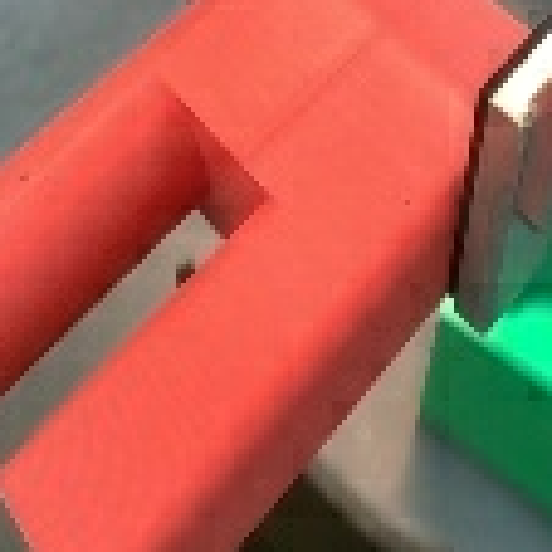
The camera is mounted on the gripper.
Compare the point at <373, 437> with the point at <422, 80>: which one is closer to the camera?

The point at <422, 80>

Compare the point at <114, 461> with the point at <158, 300>: which one is closer to the camera?

The point at <114, 461>

Compare the point at <241, 368> with the point at <500, 51>: which one is closer to the camera?

The point at <241, 368>

From this vantage point, how far off is the point at <31, 192>?

About 126 mm

For the log: distance between the point at <373, 437> and the point at <31, 192>?

About 225 mm

How long would a straight line from the point at <500, 51> to the point at <241, 368> be?

About 62 mm

